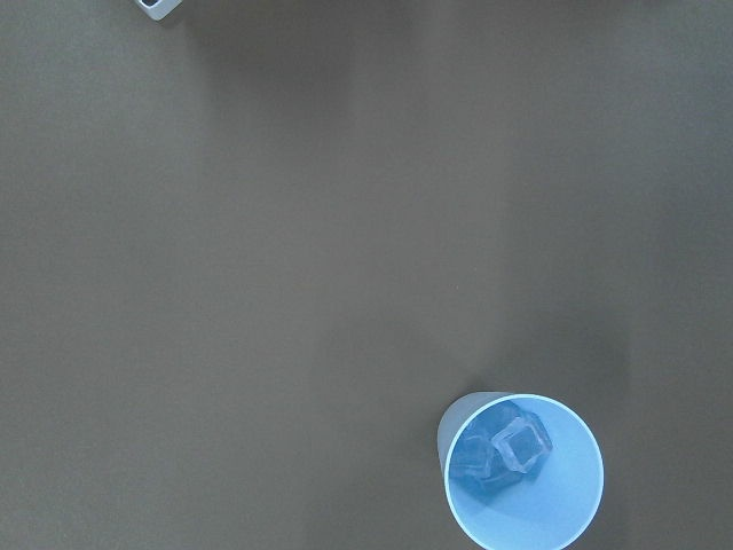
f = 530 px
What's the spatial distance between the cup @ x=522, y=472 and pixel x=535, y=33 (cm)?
28.3 centimetres
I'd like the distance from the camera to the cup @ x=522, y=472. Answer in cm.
30.4 centimetres
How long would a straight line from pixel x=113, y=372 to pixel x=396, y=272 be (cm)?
18.6 centimetres
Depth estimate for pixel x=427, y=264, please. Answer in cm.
34.3 centimetres
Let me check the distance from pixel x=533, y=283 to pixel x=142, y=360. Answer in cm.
25.1 centimetres
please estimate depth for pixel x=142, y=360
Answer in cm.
33.0 centimetres
